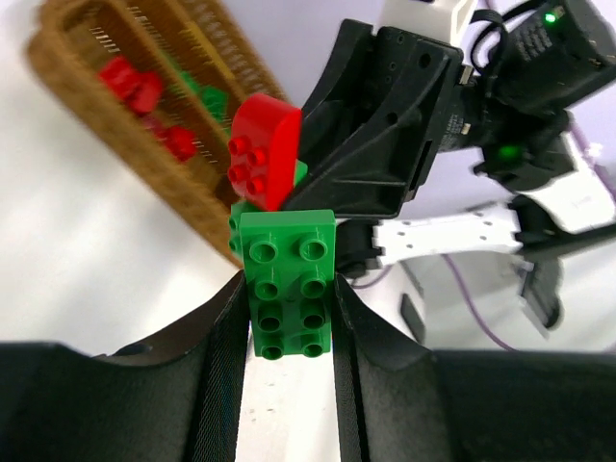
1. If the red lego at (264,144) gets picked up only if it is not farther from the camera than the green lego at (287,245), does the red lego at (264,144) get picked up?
no
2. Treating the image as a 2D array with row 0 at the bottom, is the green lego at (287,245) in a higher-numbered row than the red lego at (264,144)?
no
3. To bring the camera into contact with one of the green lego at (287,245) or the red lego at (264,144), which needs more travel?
the red lego
